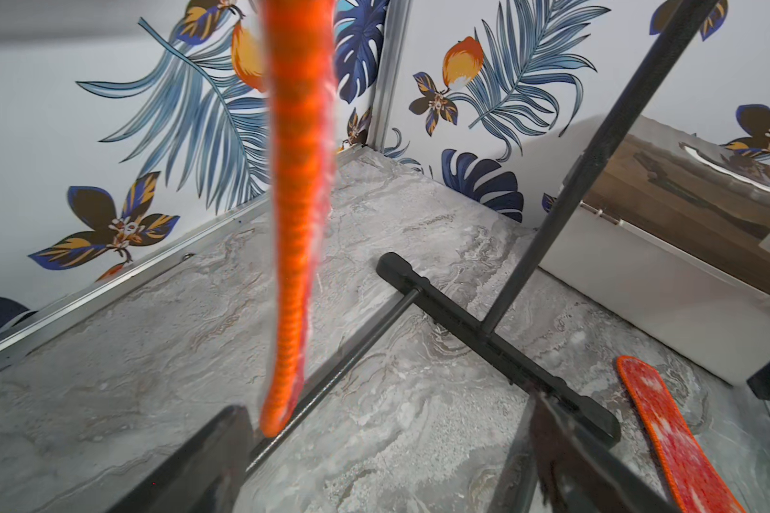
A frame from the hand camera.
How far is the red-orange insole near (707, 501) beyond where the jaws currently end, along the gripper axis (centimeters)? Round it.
Around 11 centimeters forward.

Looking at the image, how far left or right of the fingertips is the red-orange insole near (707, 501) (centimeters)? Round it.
Should be 31 centimeters to the right.

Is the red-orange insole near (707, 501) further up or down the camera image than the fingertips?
The red-orange insole near (707, 501) is further down in the camera image.

